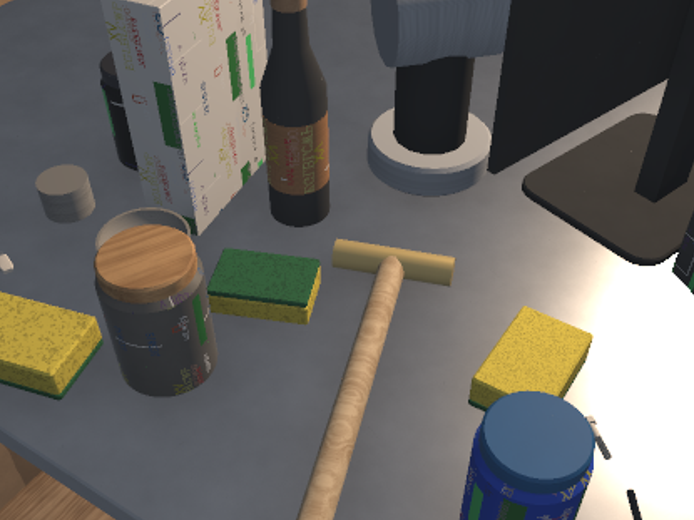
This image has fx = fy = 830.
From the look of it, the point at (77, 350) is 0.67 m from the camera.
From the lens, the cylinder at (66, 193) is about 0.81 m away.
The range offset of the point at (345, 104) beyond the point at (540, 27) is 0.39 m.
The point at (238, 119) is at a depth of 0.82 m.
Looking through the camera, the point at (315, 295) is about 0.74 m away.
